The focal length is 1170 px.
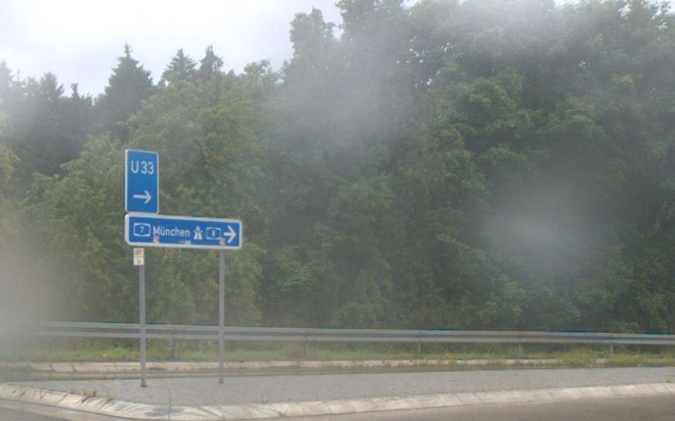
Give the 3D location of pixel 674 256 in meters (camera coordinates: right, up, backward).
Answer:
(12.15, -1.64, -43.33)

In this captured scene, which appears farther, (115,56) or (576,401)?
(576,401)

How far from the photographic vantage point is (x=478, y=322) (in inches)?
1505

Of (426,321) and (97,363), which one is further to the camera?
(426,321)

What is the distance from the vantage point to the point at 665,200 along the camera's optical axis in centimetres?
4510

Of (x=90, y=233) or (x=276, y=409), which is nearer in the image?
(x=276, y=409)

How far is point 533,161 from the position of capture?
39150mm

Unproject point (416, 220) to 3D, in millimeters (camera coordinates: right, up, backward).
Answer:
(2532, -312, -37822)

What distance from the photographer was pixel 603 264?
40.5 metres

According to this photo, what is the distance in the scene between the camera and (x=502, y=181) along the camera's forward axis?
38784 mm

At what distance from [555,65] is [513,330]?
10902 millimetres

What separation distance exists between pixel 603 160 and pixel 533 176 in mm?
2612

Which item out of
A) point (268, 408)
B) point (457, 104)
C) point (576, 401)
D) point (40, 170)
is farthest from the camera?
point (457, 104)

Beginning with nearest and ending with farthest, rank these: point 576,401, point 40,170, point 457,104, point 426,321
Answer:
point 40,170, point 576,401, point 426,321, point 457,104

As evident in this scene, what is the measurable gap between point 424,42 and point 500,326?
998cm

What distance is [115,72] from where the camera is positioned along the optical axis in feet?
56.9

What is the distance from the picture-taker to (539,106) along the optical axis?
41589 mm

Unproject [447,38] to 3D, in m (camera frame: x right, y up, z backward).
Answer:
(3.71, 5.55, -40.48)

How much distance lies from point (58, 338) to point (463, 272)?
22.3 metres

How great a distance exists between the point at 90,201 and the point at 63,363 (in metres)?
2.38

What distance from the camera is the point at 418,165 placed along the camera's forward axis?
37429mm

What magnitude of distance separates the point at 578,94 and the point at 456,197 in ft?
24.8

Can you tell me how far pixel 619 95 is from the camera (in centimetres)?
4074
